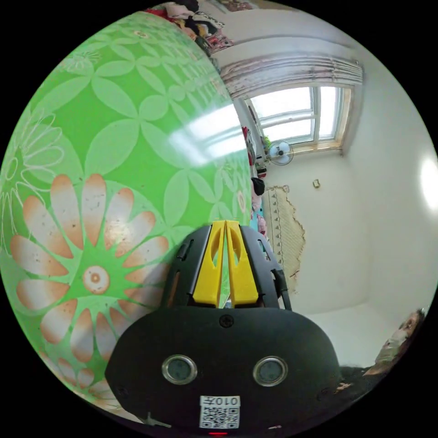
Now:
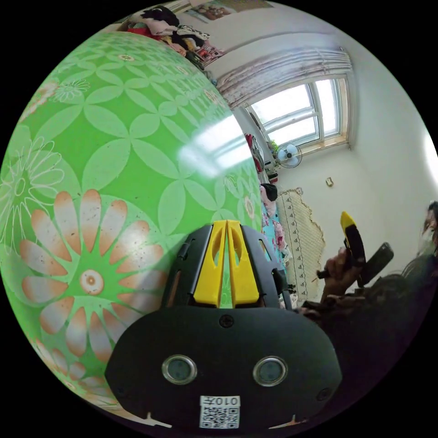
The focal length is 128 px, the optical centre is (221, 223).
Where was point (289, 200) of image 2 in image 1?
[275, 196]
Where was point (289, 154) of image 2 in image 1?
[281, 152]
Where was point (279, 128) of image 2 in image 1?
[274, 125]
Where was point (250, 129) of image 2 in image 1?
[246, 121]
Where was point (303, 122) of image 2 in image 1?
[299, 123]
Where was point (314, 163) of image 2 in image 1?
[304, 164]
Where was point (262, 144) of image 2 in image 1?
[256, 139]
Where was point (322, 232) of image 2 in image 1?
[304, 231]
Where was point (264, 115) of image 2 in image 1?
[262, 110]
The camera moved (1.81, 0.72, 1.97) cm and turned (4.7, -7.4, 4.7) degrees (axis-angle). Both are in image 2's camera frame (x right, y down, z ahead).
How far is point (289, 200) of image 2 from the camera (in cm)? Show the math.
Match in image 1: (275, 196)
Lens distortion: too large to triangulate
Depth by eye ≈ 283.7 cm
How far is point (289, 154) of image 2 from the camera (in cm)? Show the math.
Match in image 1: (281, 152)
Lens distortion: too large to triangulate
Depth by eye ≈ 231.3 cm
